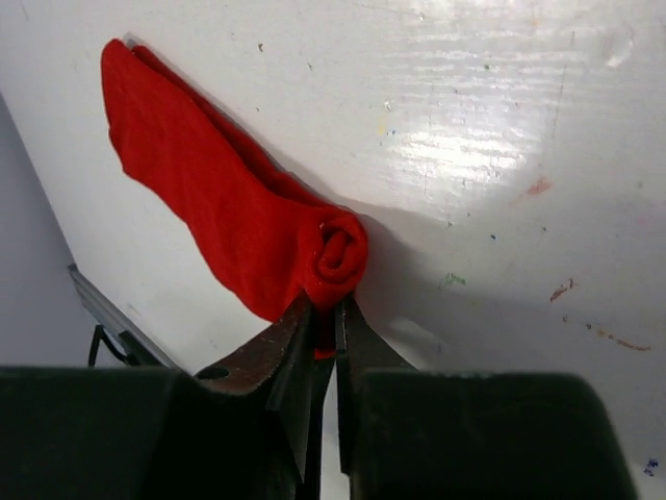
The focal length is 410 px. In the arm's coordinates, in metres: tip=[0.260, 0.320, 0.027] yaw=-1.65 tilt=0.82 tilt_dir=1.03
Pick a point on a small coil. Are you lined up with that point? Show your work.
Small coil: at (341, 250)
Where the gripper would land if it went straight down: (326, 298)
Error right in the picture: about 0.001 m
Error up in the picture: about 0.018 m
Picture right, in the arm's axes = (cos(yaw), sin(yaw)) = (cos(-1.65), sin(-1.65)) = (-0.079, -0.997)
Picture up, in the arm's axes = (-sin(yaw), cos(yaw)) = (0.997, -0.079)
Move = error right * picture right + error up * picture up = 0.001 * (-0.079, -0.997) + 0.018 * (0.997, -0.079) = (0.018, -0.002) m
Target = tip + move = (0.260, 0.320) + (0.018, -0.002) = (0.278, 0.318) m
Length of the move = sqrt(0.018^2 + (-0.002)^2) = 0.018 m
Lined up (within 0.02 m)? 0.018 < 0.02, so yes
